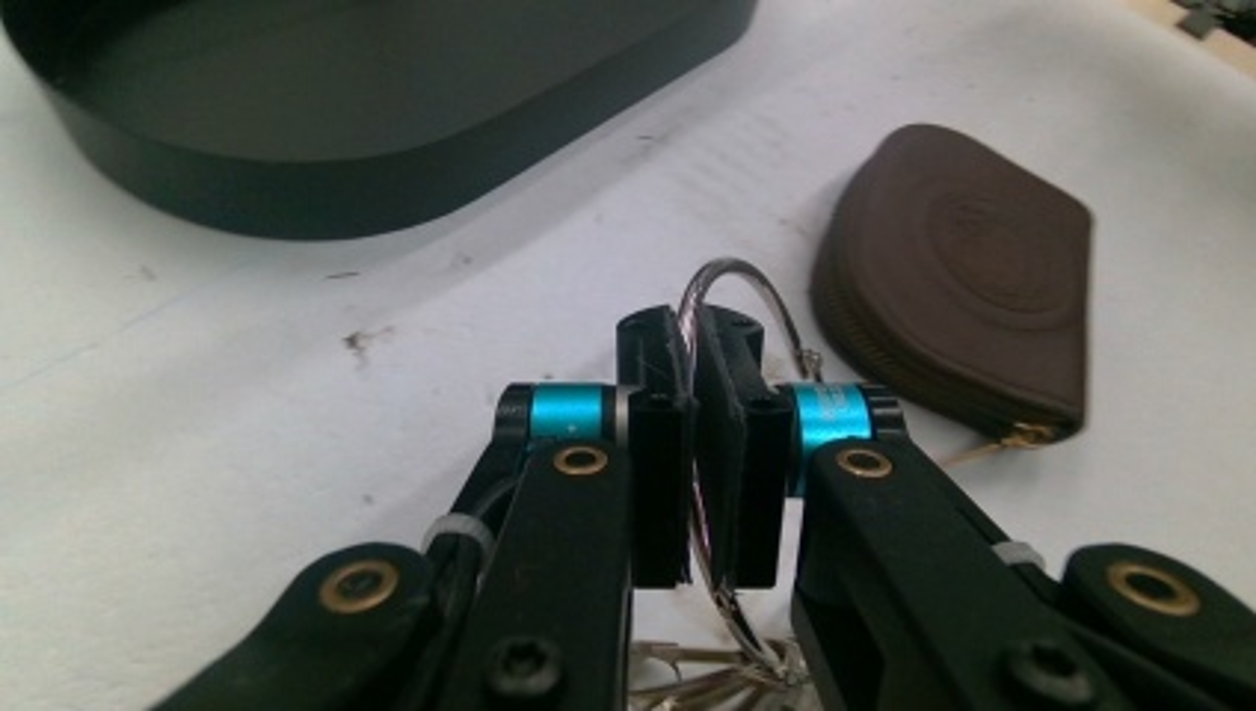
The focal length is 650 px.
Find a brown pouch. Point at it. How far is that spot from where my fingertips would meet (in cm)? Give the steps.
Where the fingertips would meet: pixel (683, 398), depth: about 11.4 cm
Brown pouch: pixel (952, 265), depth: about 19.6 cm
Forward = object depth - fingertip depth = 19.6 - 11.4 = 8.2 cm
Right of the fingertips: about 8.9 cm
Down from the fingertips: about -3.5 cm
Straight-line distance = sqrt(forward^2 + right^2 + down^2) = sqrt(8.2^2 + 8.9^2 + (-3.5)^2) = 12.6 cm
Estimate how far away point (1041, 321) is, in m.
0.19
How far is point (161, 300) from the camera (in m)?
0.17
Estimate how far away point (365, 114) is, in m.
0.21
